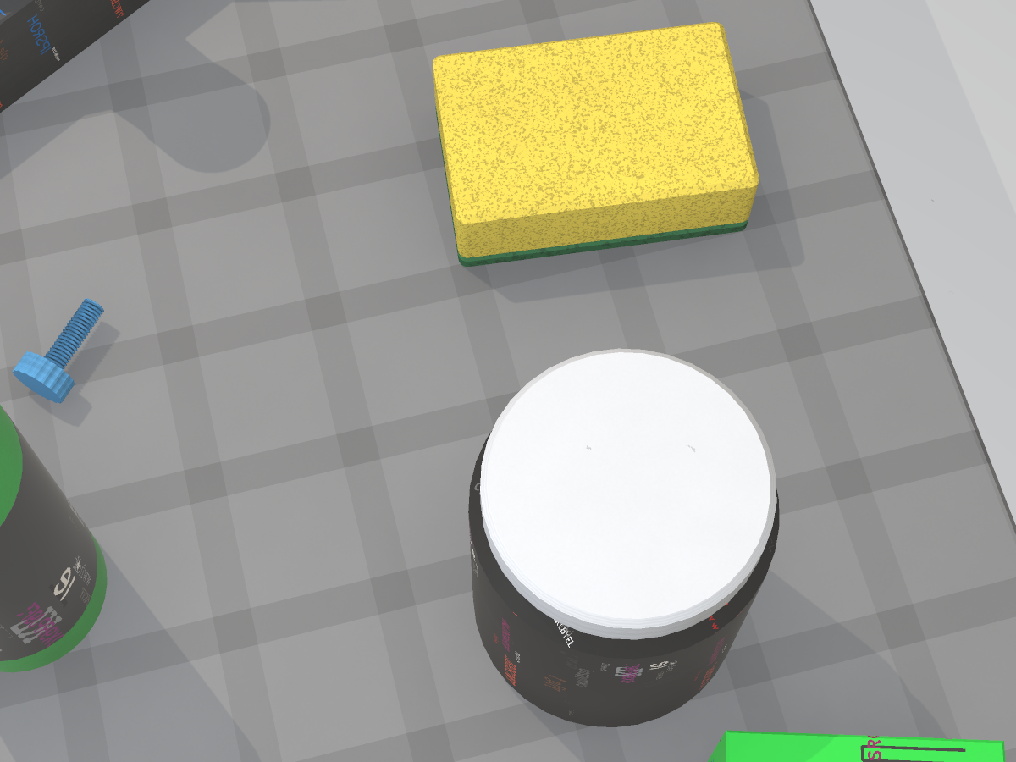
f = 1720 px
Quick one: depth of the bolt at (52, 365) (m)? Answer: Roughly 0.568 m
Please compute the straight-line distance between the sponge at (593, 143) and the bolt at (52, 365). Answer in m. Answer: Roughly 0.195 m
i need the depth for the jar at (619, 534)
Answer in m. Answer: Roughly 0.446 m
